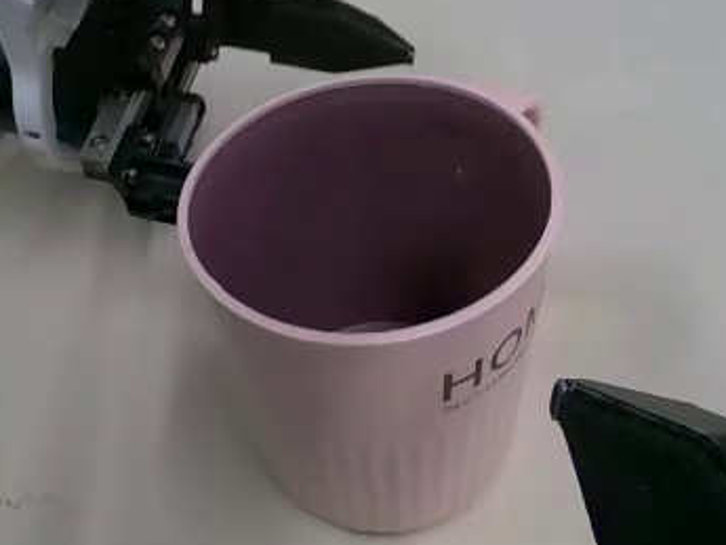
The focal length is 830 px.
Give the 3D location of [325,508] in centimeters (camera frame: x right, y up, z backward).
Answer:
(-1.0, -6.4, -22.4)

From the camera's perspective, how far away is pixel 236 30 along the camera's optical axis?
0.298 metres

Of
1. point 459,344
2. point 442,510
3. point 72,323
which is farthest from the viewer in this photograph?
point 72,323

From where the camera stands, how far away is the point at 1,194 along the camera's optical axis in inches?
13.09

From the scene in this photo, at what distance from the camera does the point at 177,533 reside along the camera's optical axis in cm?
23.3

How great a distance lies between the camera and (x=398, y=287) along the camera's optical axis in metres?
0.253

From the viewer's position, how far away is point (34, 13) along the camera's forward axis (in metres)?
0.227

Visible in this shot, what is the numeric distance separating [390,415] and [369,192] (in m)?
0.072

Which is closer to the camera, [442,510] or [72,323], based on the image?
[442,510]

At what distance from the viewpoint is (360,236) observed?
9.37 inches

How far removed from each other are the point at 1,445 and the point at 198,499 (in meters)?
0.072

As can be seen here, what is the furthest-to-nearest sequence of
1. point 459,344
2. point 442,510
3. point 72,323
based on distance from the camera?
1. point 72,323
2. point 442,510
3. point 459,344

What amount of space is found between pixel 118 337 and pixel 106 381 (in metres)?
0.018

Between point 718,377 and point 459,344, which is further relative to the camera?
point 718,377

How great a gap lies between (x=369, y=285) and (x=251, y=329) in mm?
91

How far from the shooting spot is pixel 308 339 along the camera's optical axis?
0.159 m

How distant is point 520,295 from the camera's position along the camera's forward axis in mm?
165

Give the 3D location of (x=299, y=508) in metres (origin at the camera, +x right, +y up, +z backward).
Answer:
(-0.018, -0.068, -0.236)

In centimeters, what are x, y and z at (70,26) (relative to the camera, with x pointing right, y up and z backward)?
(-8.3, 7.0, -23.1)

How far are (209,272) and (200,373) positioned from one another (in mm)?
94

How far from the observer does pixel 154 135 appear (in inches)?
10.78

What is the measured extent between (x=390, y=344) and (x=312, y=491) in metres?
0.079

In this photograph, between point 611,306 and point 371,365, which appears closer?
point 371,365
